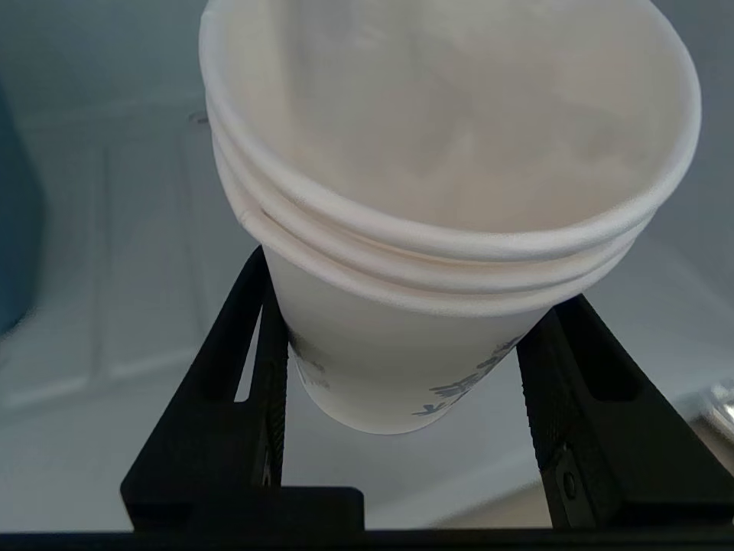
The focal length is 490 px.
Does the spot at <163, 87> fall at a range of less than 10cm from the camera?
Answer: no
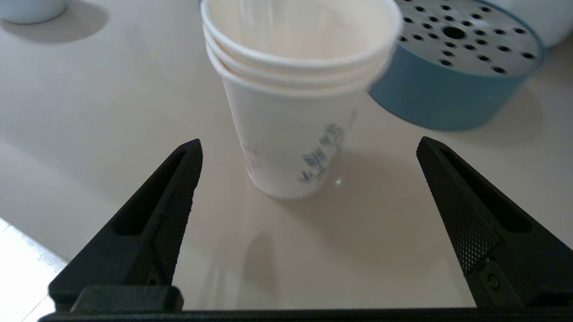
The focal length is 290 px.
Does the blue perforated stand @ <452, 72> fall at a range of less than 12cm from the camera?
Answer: no
